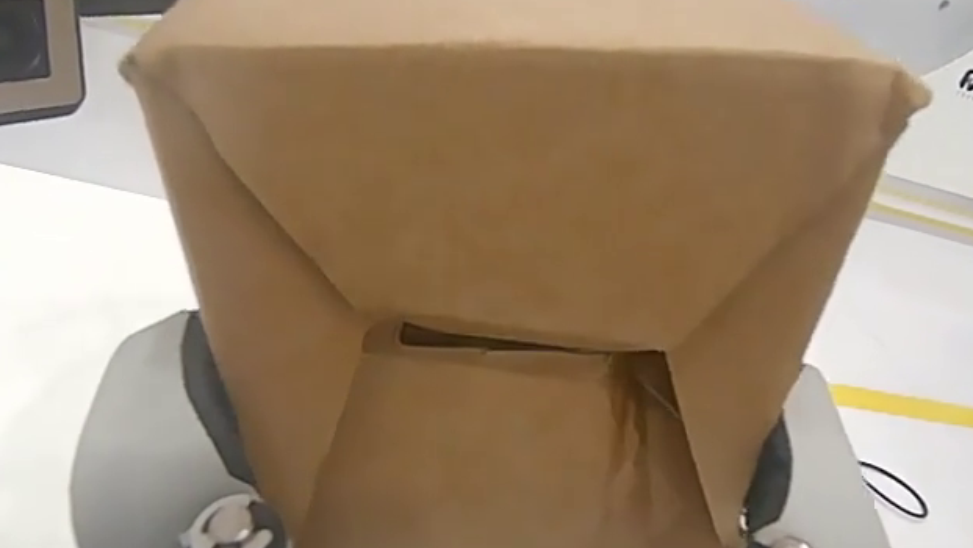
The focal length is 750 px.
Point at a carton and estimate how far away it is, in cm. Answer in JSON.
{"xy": [517, 157], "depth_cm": 7.6}
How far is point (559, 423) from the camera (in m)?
0.104
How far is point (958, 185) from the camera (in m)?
3.382
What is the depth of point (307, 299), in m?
0.088
